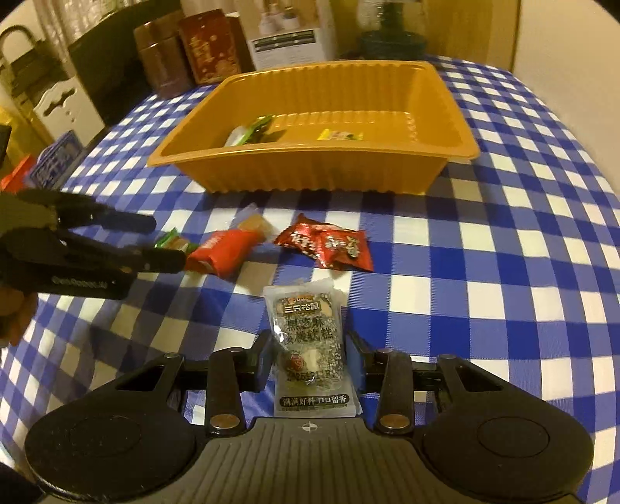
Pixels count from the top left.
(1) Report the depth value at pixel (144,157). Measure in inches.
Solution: The depth is 14.1 inches.
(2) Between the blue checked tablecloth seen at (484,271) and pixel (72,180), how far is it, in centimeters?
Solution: Roughly 61.2 centimeters in a straight line.
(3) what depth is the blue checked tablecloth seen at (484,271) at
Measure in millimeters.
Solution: Approximately 182 millimeters.
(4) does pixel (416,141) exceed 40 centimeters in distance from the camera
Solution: no
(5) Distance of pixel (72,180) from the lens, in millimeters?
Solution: 376 millimeters, roughly.
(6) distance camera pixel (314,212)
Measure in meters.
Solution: Its depth is about 0.237 meters.
